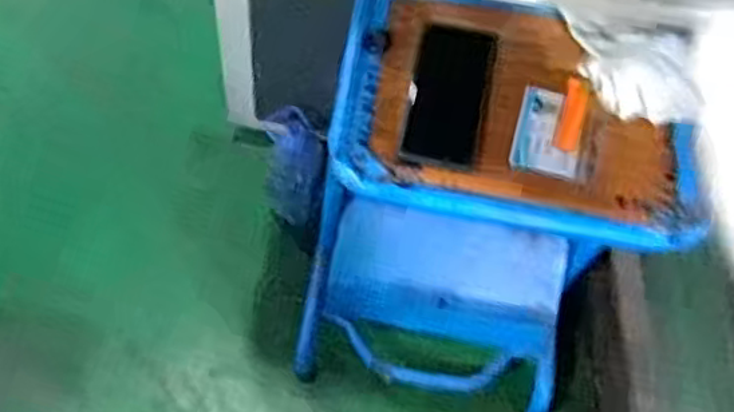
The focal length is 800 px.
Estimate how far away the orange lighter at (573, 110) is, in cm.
78.6
